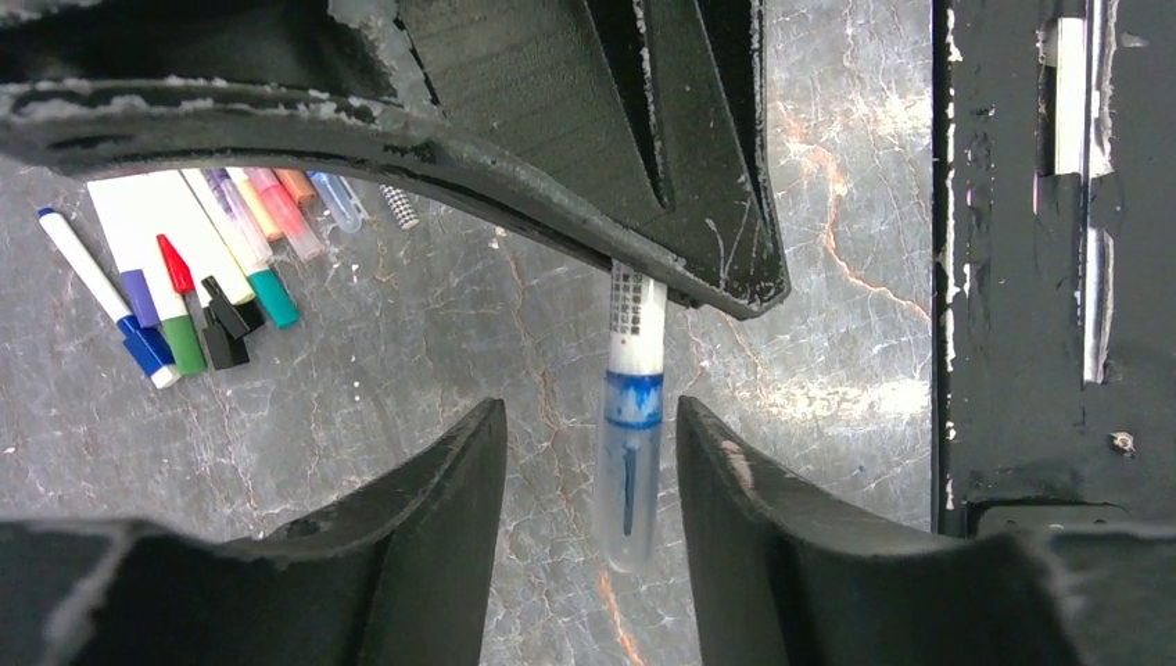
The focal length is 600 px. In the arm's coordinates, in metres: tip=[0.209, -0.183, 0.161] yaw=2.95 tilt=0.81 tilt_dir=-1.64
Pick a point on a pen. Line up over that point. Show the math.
Pen: pixel (144, 343)
Spot straight below the gripper: (631, 348)
Gap right in the picture ≈ -0.252 m
Gap up in the picture ≈ 0.004 m
Picture right, in the arm's axes = (cos(yaw), sin(yaw)) = (cos(2.95), sin(2.95)) = (-0.982, 0.190)
Picture up, in the arm's axes = (-sin(yaw), cos(yaw)) = (-0.190, -0.982)
Move = gap right × picture right + gap up × picture up = -0.252 × (-0.982, 0.190) + 0.004 × (-0.190, -0.982) = (0.247, -0.052) m
New position = tip + move = (0.209, -0.183) + (0.247, -0.052) = (0.456, -0.235) m
Length of the move = √(0.247² + (-0.052)²) = 0.252 m
Lined up already (within 0.02 m)? 0.252 ≥ 0.02, so no
